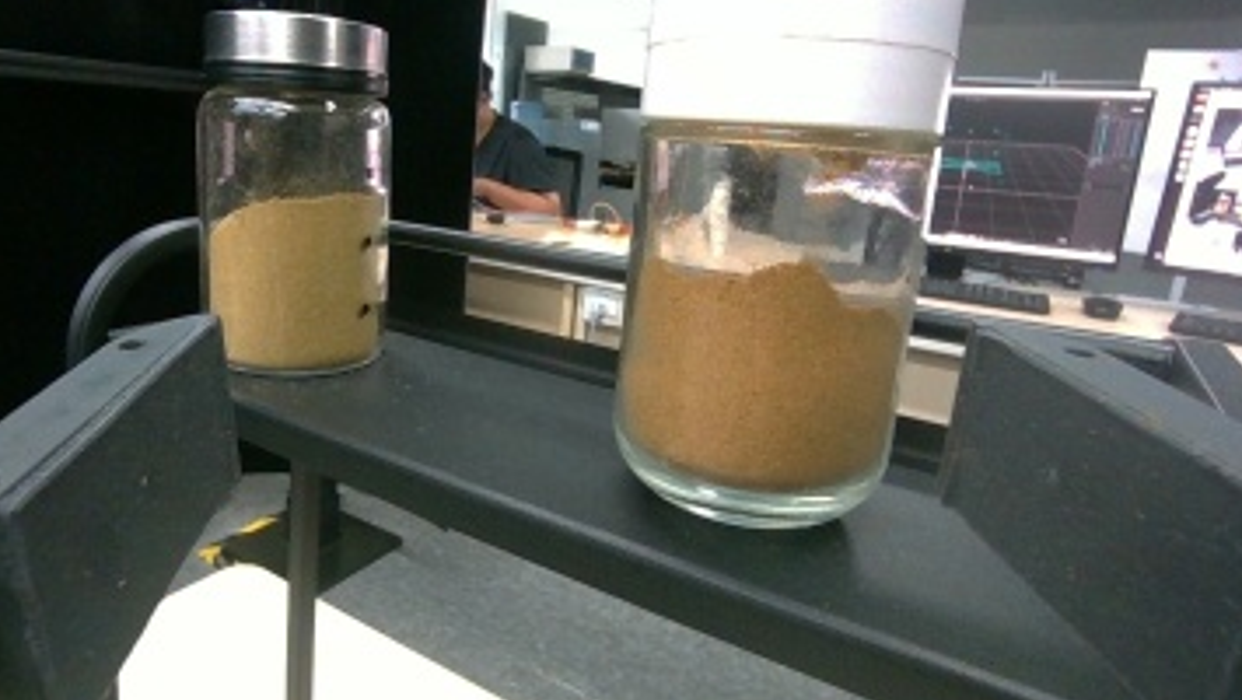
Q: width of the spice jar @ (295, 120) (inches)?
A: 2 inches
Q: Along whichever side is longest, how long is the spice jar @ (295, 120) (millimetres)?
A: 102 millimetres
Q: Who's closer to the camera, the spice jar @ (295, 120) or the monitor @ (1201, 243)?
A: The spice jar
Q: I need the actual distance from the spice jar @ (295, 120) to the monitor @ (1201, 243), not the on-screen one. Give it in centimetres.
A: 215 centimetres
